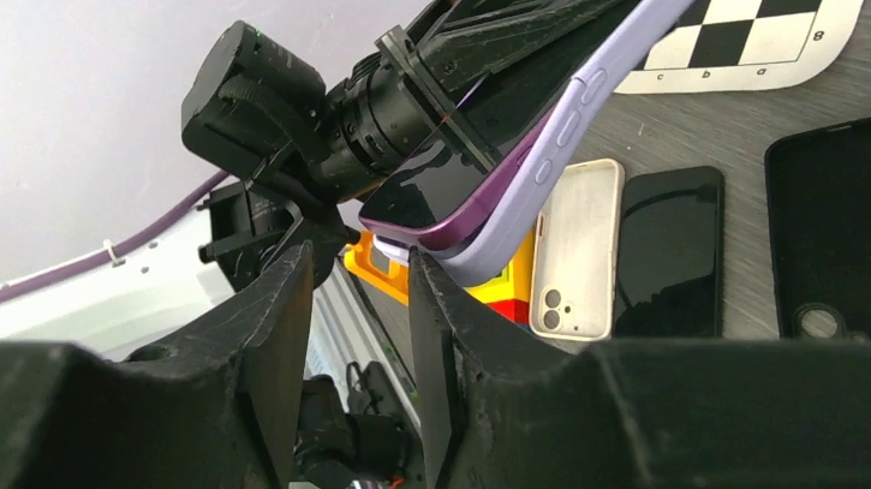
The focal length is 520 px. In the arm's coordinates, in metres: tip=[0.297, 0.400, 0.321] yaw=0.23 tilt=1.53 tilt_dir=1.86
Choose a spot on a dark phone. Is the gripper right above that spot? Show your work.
Dark phone: pixel (431, 188)
Spot straight below the gripper: (754, 418)
Offset right in the image ≈ 0.010 m (measured parallel to the ground, though from here the point appears left of the landing spot)
Offset up in the image ≈ 0.030 m
Image right, in the arm's axes = (cos(yaw), sin(yaw)) = (cos(0.23), sin(0.23)) = (0.974, 0.228)
Image up, in the arm's axes = (-sin(yaw), cos(yaw)) = (-0.228, 0.974)
Move = offset right · image right + offset up · image up = 0.010 · (0.974, 0.228) + 0.030 · (-0.228, 0.974) = (0.003, 0.032) m
Goal = tip + move = (0.297, 0.400) + (0.003, 0.032) = (0.300, 0.432) m
Length of the move = √(0.003² + 0.032²) = 0.032 m
Lined up (within 0.02 m)? 0.032 ≥ 0.02, so no
